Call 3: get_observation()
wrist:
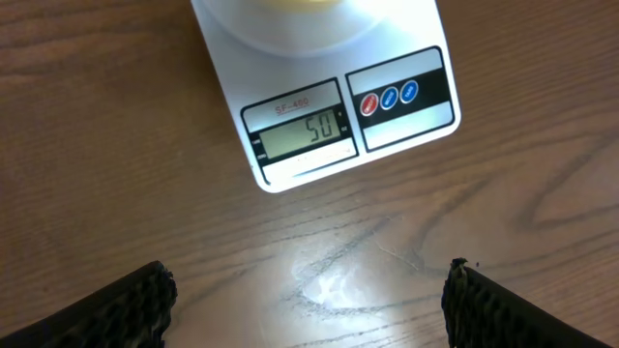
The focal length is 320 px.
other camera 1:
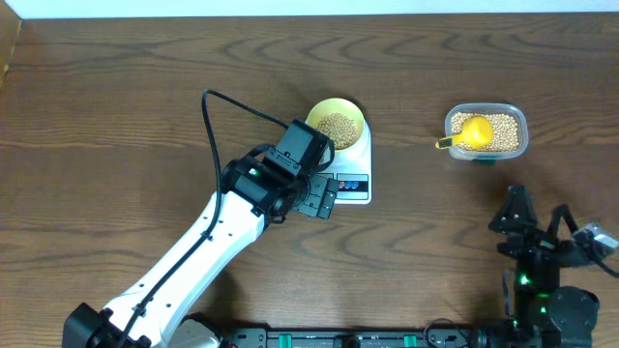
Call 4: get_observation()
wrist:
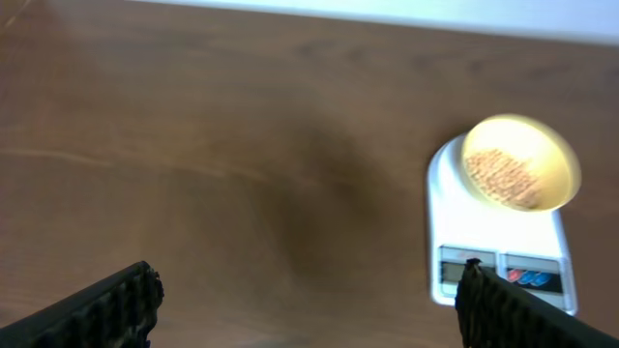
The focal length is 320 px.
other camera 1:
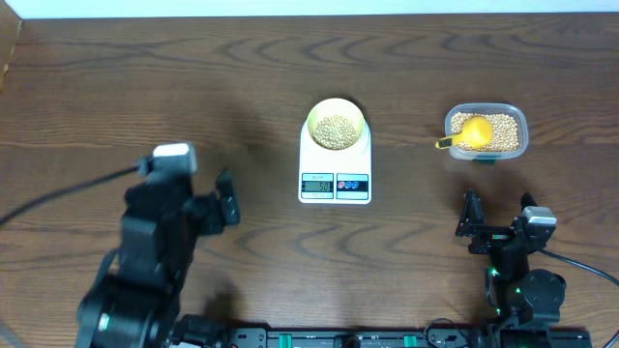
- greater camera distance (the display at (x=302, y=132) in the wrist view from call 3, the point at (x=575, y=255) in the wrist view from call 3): point at (x=575, y=255) in the wrist view from call 3
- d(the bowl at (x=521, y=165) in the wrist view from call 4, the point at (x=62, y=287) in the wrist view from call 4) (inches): 21.6
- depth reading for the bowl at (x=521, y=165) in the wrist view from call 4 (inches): 15.0
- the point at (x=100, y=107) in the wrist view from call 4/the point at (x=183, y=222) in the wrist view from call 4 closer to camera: point at (x=183, y=222) in the wrist view from call 4
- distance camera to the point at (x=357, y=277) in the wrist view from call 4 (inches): 14.1
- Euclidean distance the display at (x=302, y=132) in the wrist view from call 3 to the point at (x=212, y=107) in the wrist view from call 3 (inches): 2.7
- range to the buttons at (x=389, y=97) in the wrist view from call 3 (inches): 8.3
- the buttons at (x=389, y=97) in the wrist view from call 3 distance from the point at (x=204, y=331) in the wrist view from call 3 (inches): 8.6
